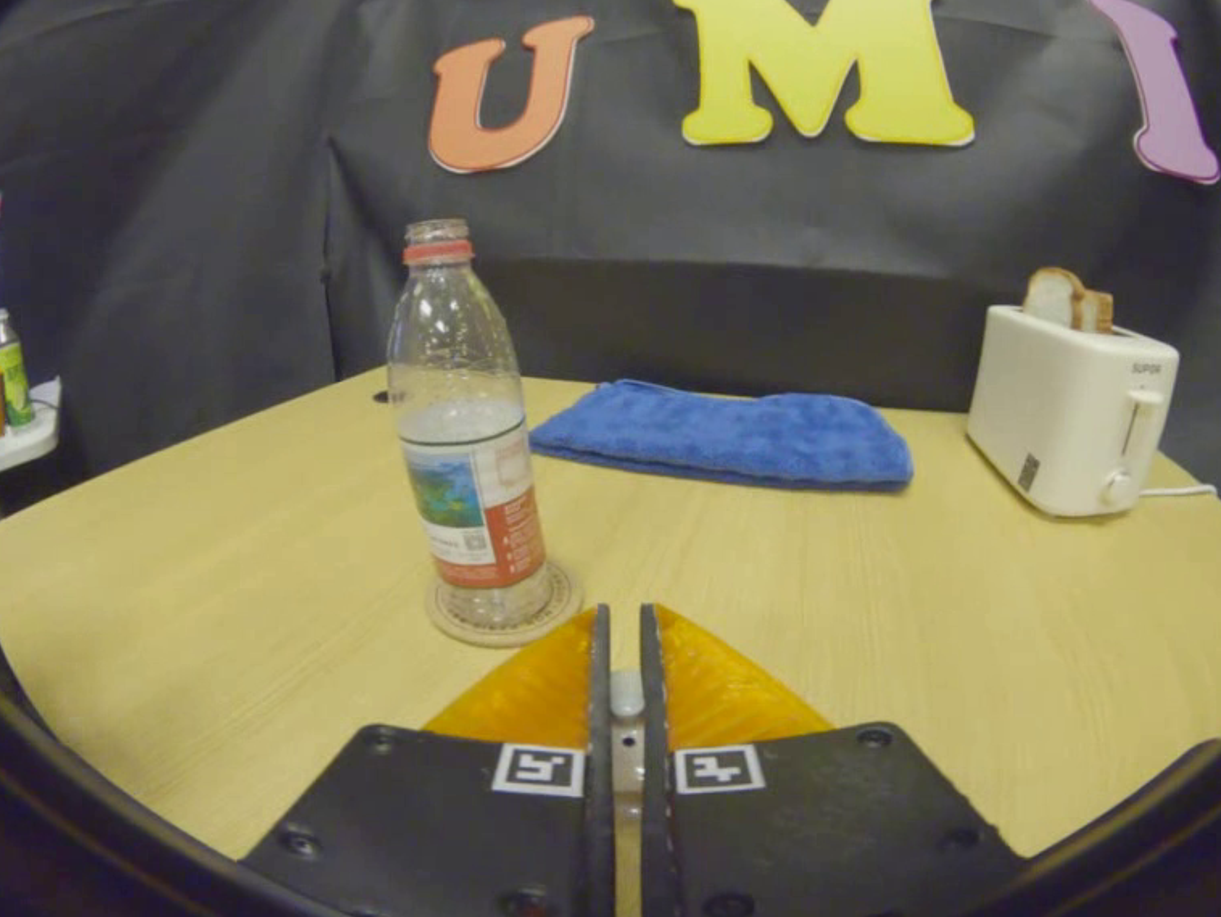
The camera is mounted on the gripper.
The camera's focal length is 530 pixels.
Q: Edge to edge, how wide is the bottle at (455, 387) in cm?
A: 5.9 centimetres
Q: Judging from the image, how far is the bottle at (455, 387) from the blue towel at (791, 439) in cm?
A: 34.1 centimetres
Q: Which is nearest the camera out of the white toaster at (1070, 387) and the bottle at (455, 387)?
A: The bottle
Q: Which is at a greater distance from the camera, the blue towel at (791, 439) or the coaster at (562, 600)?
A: The blue towel
